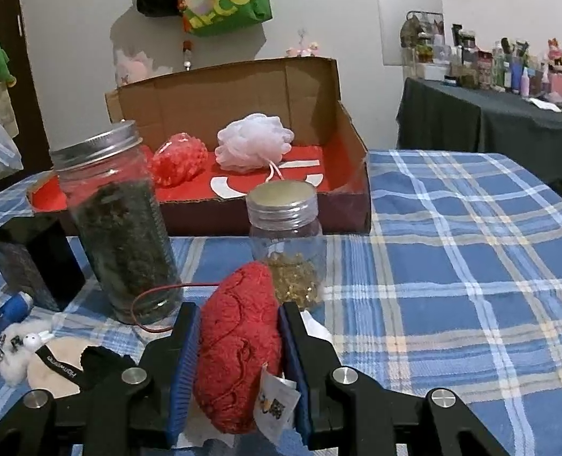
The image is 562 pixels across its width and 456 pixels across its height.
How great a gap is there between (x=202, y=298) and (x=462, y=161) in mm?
411

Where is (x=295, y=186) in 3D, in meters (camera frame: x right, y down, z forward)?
(0.009, -0.024, 0.192)

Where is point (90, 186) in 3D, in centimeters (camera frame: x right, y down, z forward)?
(-10.2, -2.3, 15.6)

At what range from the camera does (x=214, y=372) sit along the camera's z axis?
9.5cm

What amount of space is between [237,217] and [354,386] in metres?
0.218

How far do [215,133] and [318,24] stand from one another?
0.984 m

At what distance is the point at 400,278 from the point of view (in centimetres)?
22.9

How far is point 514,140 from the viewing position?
0.666 meters

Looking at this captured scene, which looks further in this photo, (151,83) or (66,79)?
(66,79)

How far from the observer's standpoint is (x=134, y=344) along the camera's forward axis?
0.609 ft

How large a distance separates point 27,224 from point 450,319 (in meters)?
0.319

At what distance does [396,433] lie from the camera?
65mm

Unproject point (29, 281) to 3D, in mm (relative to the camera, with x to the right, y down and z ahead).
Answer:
(-197, 44, 204)

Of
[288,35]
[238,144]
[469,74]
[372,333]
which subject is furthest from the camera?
[288,35]

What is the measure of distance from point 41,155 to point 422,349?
1.955 meters

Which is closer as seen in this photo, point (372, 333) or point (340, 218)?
point (372, 333)

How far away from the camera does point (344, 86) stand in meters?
1.294

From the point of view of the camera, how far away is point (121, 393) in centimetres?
6.2

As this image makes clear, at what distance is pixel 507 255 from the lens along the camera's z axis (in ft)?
0.769

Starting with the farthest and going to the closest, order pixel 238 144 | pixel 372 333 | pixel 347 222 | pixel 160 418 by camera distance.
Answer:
pixel 238 144
pixel 347 222
pixel 372 333
pixel 160 418

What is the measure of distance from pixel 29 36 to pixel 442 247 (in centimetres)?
203.8

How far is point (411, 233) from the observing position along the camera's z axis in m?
0.278
